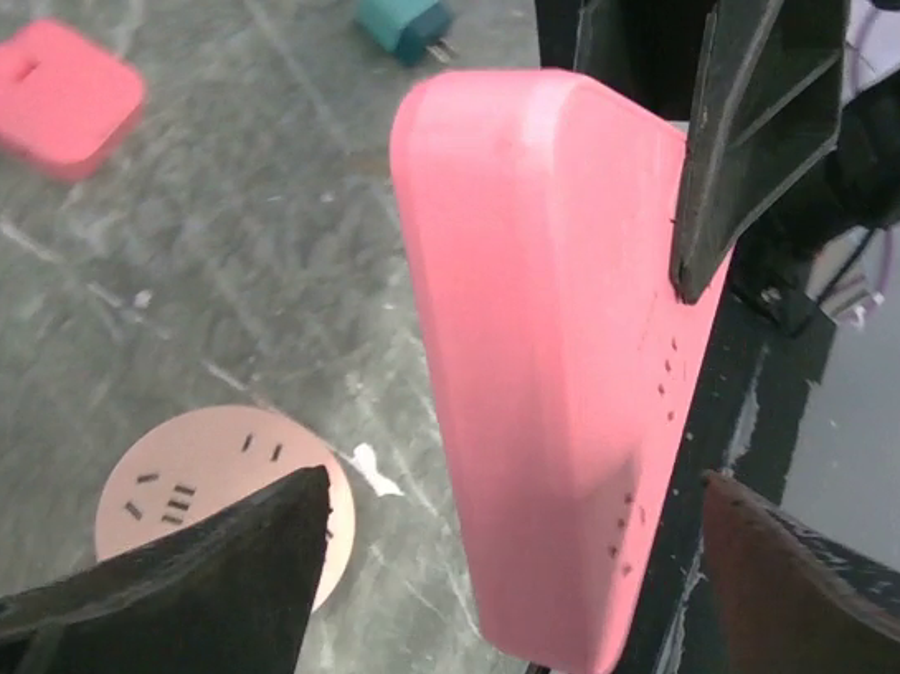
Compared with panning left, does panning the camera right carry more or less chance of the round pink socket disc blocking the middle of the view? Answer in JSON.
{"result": "less"}
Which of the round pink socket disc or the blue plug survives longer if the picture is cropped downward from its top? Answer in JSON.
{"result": "the round pink socket disc"}
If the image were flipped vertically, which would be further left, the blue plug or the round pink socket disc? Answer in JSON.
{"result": "the round pink socket disc"}
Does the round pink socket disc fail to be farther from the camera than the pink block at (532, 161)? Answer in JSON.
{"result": "no"}
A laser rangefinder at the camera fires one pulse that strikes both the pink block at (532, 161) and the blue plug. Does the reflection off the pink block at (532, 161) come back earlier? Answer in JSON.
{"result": "yes"}
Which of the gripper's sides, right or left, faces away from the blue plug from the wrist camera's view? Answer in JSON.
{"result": "right"}
